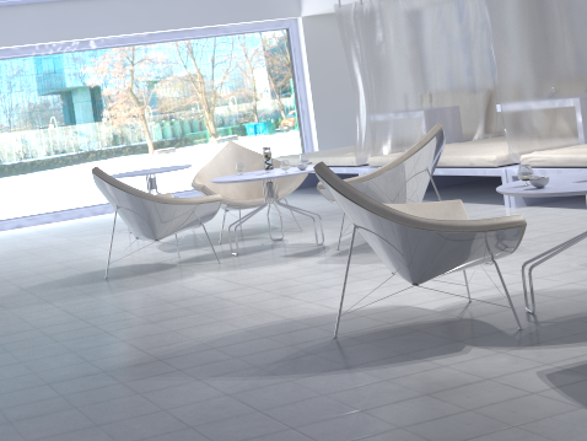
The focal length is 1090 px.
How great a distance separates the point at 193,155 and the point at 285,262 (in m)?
7.64

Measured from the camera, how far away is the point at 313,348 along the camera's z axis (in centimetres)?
460

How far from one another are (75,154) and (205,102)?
1.93m

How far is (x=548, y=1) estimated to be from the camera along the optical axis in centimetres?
851

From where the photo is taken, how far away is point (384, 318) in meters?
5.02

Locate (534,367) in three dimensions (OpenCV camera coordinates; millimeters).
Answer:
(836, 510, 3935)

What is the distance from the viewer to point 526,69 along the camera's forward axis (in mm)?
8459

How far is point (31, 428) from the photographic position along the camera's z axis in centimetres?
387

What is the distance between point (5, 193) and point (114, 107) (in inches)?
71.2

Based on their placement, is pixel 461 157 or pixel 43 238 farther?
pixel 43 238

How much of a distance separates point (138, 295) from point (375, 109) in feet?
15.1

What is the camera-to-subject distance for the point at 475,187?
10.3 metres

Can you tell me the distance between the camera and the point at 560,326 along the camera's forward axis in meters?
4.51

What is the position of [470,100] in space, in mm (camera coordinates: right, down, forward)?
(1747, -1196, 10930)

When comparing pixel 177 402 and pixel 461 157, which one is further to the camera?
pixel 461 157

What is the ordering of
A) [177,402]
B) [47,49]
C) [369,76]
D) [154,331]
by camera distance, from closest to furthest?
[177,402] → [154,331] → [369,76] → [47,49]

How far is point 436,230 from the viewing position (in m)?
4.34

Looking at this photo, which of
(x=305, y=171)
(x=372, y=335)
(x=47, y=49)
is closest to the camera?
(x=372, y=335)

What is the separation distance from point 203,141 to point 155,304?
339 inches

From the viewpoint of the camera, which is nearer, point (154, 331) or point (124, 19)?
point (154, 331)

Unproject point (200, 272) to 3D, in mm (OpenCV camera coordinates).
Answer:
(-604, 334, 7079)

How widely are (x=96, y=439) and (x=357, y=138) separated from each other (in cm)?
705

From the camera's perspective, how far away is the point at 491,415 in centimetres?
345
